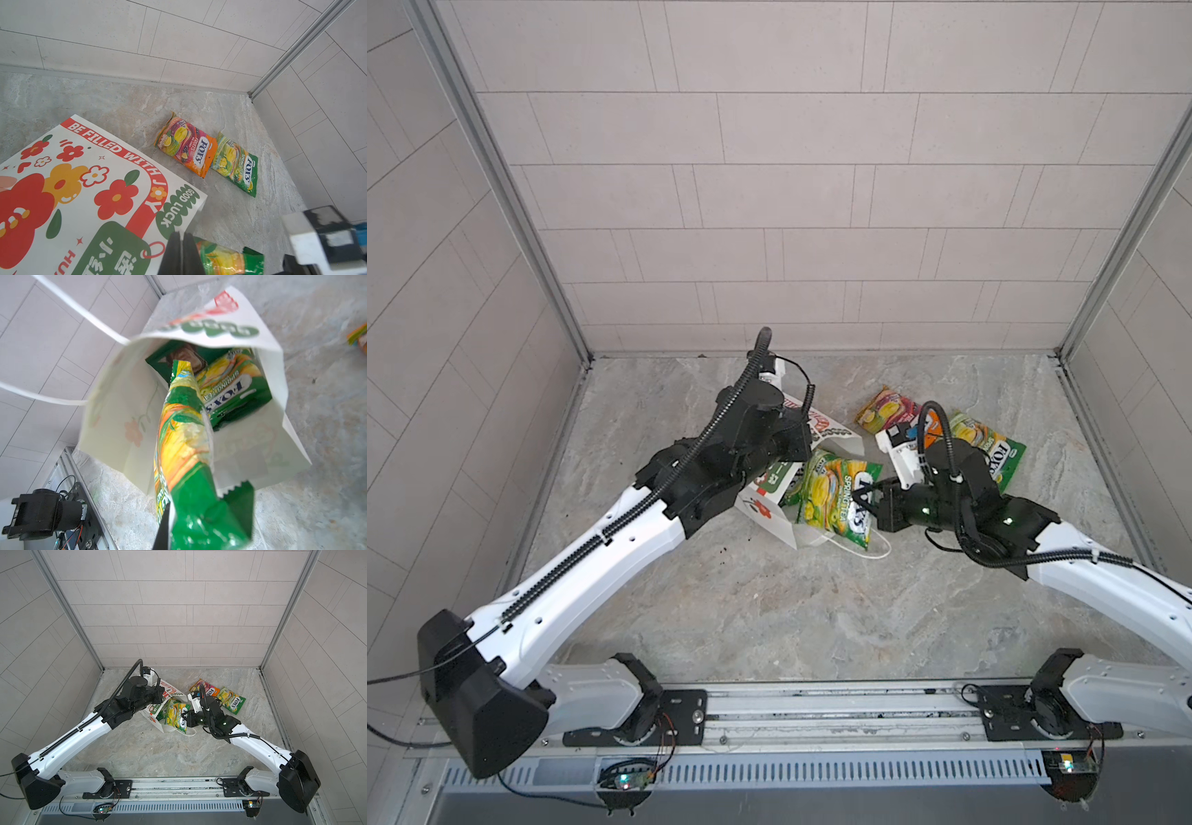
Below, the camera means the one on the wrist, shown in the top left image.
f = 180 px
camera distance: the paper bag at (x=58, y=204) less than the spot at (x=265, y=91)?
Yes

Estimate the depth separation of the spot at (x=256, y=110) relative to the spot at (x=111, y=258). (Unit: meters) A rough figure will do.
0.66

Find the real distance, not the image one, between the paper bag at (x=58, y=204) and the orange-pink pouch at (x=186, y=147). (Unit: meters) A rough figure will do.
0.33

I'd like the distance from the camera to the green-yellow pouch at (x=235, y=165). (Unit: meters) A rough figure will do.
0.52

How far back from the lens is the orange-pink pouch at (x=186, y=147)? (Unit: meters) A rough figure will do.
0.47

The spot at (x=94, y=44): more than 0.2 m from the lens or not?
Yes

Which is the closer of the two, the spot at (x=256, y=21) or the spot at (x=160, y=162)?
spot at (x=160, y=162)

